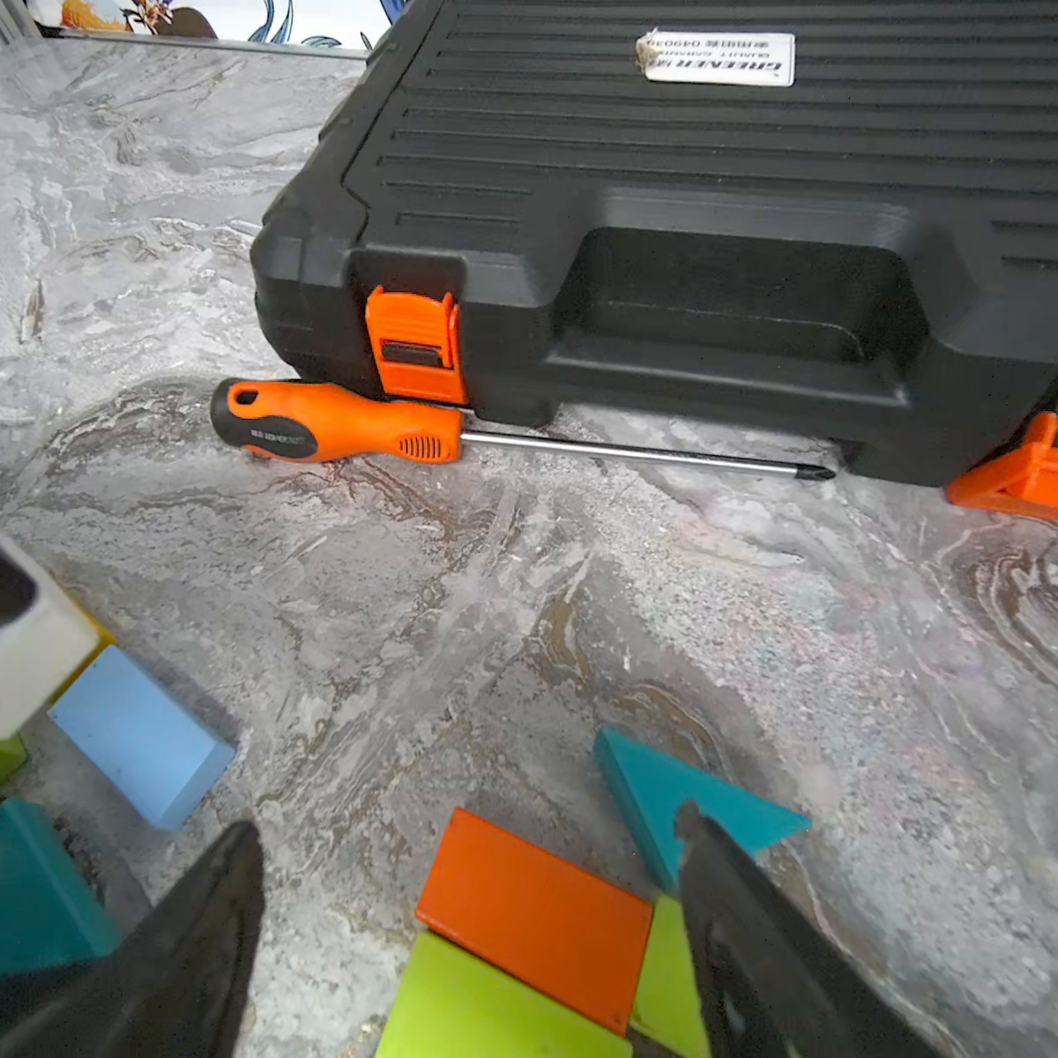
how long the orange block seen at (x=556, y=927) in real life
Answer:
approximately 6.0 cm
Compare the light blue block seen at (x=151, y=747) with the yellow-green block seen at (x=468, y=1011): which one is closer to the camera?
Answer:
the yellow-green block
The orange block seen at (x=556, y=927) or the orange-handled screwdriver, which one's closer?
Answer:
the orange block
